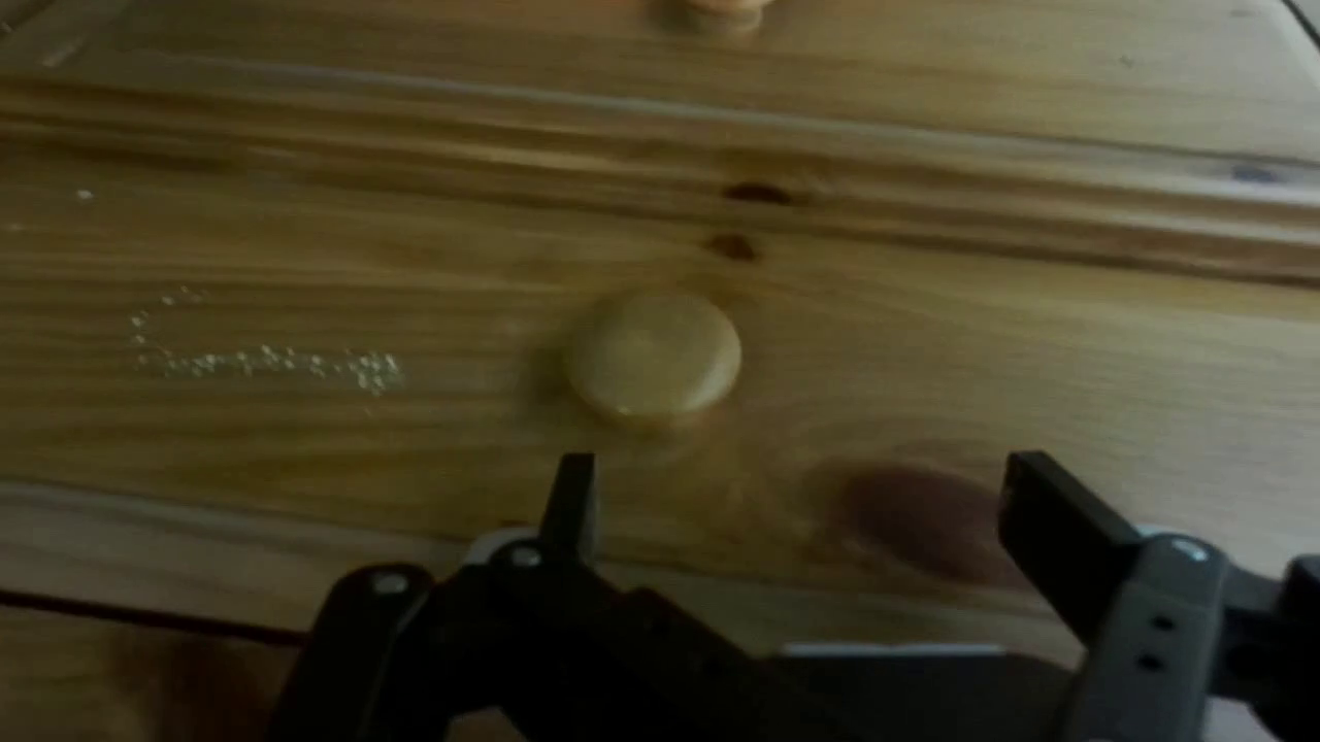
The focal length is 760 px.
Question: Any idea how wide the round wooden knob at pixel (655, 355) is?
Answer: 4.6 centimeters.

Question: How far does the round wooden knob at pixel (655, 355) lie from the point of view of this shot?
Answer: 19.1 centimeters.

